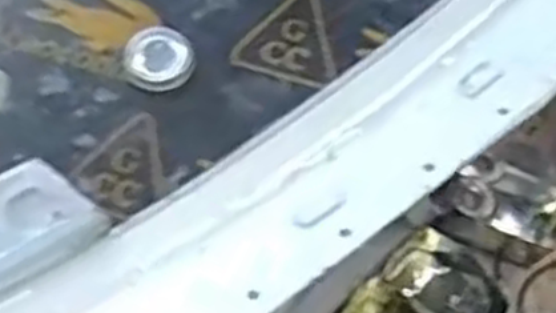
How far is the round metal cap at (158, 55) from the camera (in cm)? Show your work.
Edges: (121, 59), (195, 59)
True size ≈ 5.7 cm
Size in the image = 195 - 121 = 74 px
Focal length ≈ 1010 px
Distance = focal length * true size / size in the image = 1010 * 5.7 / 74 = 77.8 cm
